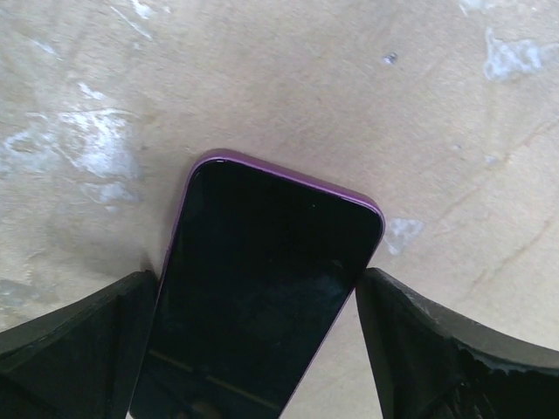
1. does the spot at pixel (273, 30) sit closer to the lens than the purple phone at pixel (267, 279) does
Reply YES or NO.
YES
2. How far away does the spot at pixel (138, 181) sit from the point where this was shot?
13.0 cm
3. Quick one: depth of the spot at pixel (69, 235)?
13.8 cm
4. Can you estimate how far the spot at pixel (69, 235) is from the purple phone at pixel (267, 279)?
7.6 cm
5. What's the range from the camera to the spot at pixel (254, 315)?
14.9 cm
6. Depth to the spot at pixel (557, 299), please.
17.2 cm
